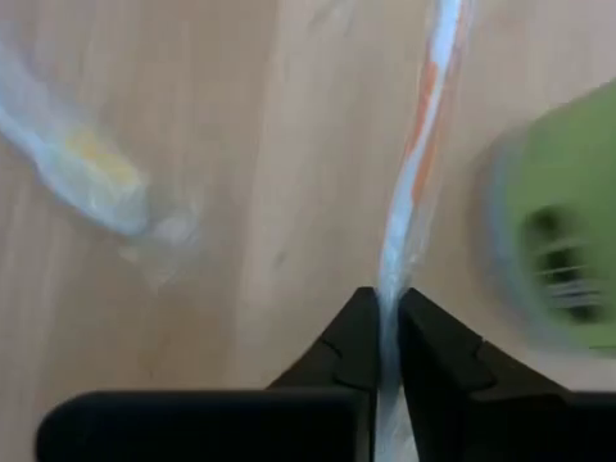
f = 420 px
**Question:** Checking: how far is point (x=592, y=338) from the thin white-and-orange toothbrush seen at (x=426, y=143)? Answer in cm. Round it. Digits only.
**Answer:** 9

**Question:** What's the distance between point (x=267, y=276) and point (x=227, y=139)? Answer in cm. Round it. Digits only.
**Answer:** 5

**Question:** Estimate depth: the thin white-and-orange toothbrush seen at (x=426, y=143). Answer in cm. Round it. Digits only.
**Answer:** 16

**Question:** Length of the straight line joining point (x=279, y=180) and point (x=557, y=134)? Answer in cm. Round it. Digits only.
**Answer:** 10

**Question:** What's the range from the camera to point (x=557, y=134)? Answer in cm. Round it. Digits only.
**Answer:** 14

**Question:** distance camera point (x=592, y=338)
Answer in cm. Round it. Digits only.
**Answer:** 13

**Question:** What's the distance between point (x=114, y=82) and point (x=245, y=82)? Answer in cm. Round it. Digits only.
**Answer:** 4

